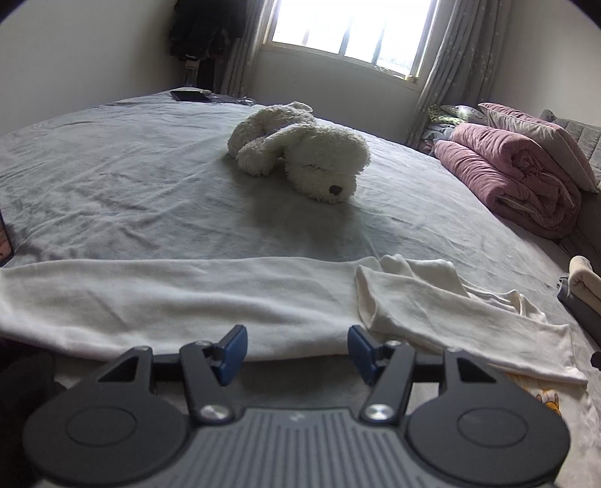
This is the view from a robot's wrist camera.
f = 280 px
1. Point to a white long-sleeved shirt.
(180,297)
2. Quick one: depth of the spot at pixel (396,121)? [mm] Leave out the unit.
2003
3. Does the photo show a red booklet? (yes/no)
no
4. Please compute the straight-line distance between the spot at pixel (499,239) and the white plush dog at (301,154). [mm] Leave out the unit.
475
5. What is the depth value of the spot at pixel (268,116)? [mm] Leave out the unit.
468
